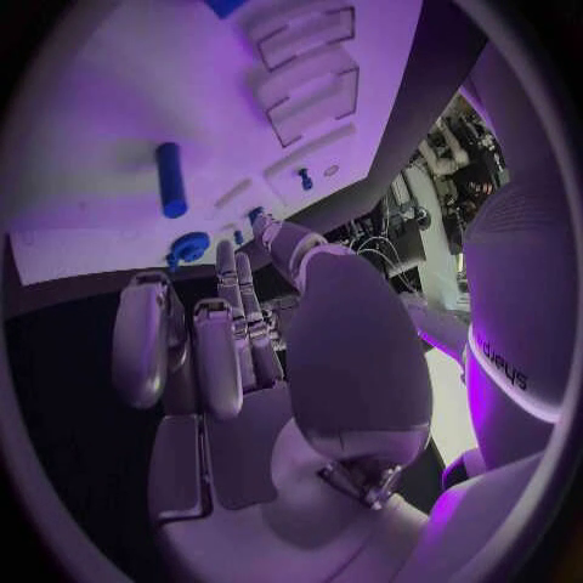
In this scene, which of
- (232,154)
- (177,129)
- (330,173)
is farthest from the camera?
(330,173)

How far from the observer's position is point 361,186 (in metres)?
0.320

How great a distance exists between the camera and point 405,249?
4.117 feet

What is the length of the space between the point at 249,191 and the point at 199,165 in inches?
3.05

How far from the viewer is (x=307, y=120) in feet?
0.323

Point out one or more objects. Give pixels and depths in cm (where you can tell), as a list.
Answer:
- board (97, 122)
- blue cylinder (169, 181): 7.2 cm

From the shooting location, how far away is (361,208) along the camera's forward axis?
514mm

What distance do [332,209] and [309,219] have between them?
68 mm

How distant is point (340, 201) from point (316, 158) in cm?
23.0

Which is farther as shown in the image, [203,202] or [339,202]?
[339,202]

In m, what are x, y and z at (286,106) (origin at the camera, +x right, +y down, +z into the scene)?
(-0.001, -0.096, 0.081)

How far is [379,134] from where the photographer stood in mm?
158

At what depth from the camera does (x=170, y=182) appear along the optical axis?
0.236 ft

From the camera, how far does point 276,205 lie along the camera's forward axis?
249 millimetres

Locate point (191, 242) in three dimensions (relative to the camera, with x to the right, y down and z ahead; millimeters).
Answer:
(-140, -56, 207)

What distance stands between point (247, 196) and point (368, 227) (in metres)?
0.687

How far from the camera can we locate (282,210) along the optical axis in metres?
0.278

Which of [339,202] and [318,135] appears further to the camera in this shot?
[339,202]
